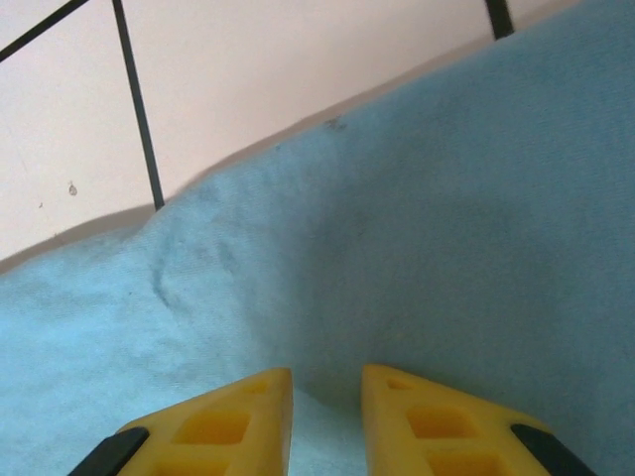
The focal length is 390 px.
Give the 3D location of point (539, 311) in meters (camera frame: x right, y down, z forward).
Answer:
(0.045, 0.014, 0.080)

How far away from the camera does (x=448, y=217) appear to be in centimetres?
8.6

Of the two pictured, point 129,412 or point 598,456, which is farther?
point 129,412

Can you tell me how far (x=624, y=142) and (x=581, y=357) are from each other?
1.66 inches

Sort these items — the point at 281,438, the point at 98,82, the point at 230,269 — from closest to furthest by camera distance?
the point at 281,438, the point at 230,269, the point at 98,82

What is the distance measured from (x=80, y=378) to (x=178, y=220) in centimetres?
6.8

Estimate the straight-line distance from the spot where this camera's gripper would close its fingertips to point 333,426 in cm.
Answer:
1.4

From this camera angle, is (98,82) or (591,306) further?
(98,82)

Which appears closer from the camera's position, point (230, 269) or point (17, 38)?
point (230, 269)

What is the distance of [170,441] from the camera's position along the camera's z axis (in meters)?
0.06

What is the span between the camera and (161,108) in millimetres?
117

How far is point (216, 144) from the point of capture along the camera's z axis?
109 millimetres

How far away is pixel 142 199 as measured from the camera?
0.399ft

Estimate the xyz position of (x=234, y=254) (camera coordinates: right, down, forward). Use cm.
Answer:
(-2.2, 0.3, 10.4)

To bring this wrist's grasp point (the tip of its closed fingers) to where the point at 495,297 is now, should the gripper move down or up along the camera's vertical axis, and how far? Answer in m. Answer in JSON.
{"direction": "up", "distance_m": 0.023}

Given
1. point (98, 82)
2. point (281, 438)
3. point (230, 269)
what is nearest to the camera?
point (281, 438)

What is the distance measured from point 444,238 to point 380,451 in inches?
1.77

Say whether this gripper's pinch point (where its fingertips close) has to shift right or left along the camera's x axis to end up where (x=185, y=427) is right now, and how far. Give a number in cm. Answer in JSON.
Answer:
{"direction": "left", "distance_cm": 2.4}

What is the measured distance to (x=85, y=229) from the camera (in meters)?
0.13

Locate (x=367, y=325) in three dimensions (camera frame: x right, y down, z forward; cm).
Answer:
(1.2, 2.0, 9.3)

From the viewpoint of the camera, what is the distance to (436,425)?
0.234ft

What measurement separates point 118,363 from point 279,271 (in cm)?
6.3

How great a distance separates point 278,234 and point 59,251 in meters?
0.08

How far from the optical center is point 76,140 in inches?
5.20

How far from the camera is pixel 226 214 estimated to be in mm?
104

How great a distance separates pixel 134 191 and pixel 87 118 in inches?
1.28

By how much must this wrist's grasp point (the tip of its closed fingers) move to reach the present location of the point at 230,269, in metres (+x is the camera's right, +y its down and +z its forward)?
(-0.025, -0.027, 0.012)
